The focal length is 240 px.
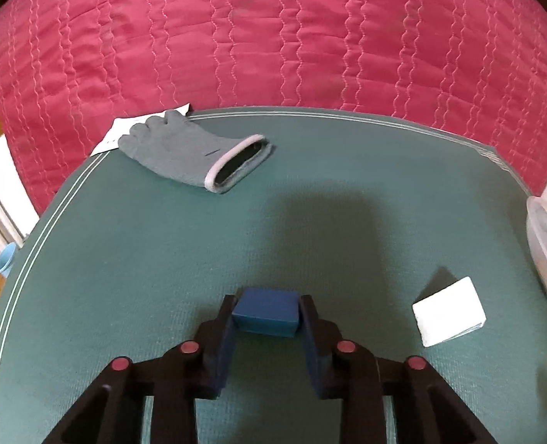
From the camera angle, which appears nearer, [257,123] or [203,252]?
[203,252]

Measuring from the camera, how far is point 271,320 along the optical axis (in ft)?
0.334

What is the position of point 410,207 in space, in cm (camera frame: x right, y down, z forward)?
(12.4, -1.5, 19.0)

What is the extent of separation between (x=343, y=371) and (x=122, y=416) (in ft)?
0.232

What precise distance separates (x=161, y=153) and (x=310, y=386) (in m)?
0.232

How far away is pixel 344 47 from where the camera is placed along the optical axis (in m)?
0.283

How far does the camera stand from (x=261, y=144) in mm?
224

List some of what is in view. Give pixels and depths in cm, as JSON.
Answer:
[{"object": "green table", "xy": [114, 258], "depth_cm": 14.8}, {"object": "red quilted cloth", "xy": [269, 38], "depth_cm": 27.5}, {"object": "grey glove", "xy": [191, 153], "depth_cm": 21.5}, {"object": "blue block", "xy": [267, 312], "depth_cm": 10.6}]

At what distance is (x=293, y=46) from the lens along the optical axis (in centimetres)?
28.5

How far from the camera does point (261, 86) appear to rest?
1.077 ft

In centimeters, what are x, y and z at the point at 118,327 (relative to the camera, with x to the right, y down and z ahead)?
(-9.5, 6.3, 11.2)

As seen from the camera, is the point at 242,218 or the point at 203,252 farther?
the point at 242,218

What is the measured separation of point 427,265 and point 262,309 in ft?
0.412

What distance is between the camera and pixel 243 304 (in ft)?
0.355

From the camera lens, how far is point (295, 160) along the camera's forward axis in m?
0.233

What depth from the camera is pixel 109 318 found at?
11.6 cm

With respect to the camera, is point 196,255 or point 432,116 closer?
point 196,255

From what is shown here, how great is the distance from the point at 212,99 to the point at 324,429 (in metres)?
0.410
